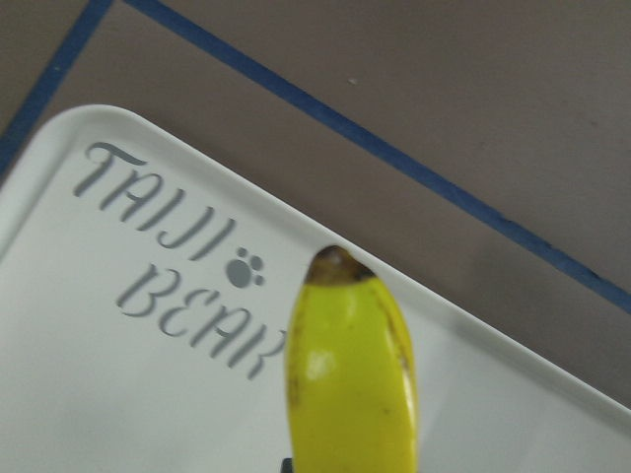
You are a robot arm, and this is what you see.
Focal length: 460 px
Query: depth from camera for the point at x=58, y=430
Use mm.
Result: Around 216 mm.
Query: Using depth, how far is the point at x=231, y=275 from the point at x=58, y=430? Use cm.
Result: Around 10.8 cm.
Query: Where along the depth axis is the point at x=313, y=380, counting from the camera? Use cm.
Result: Around 12.8 cm.
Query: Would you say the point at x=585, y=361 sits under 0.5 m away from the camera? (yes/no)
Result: Yes.
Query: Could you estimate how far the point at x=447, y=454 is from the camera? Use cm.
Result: Around 24.2 cm.
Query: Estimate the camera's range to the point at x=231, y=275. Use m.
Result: Around 0.231 m.
